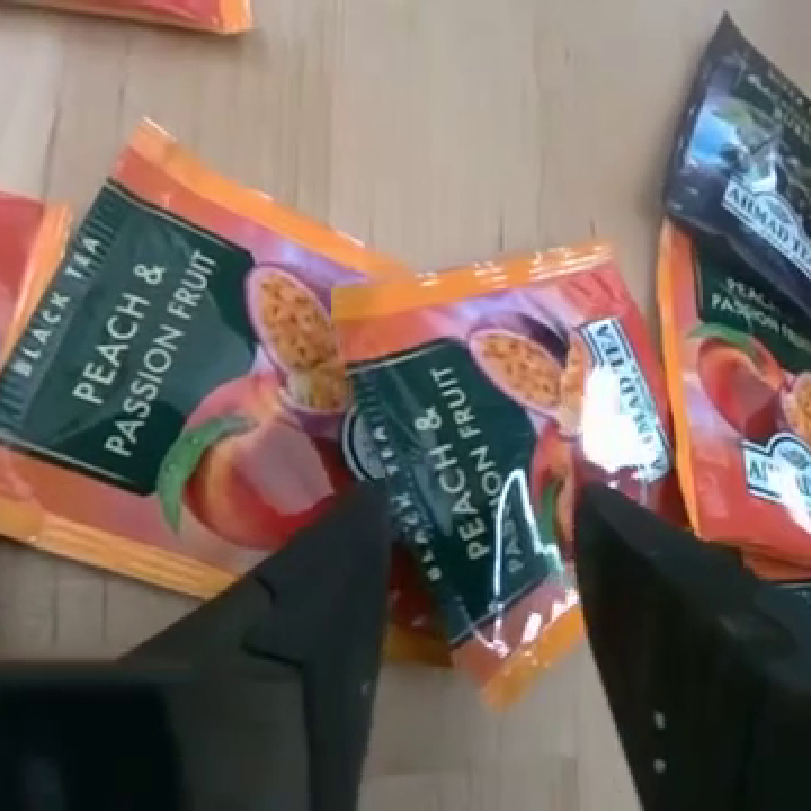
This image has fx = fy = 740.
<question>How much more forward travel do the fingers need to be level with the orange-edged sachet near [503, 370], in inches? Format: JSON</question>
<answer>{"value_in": 0.9}</answer>
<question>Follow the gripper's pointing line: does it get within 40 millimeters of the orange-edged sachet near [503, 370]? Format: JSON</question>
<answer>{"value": true}</answer>
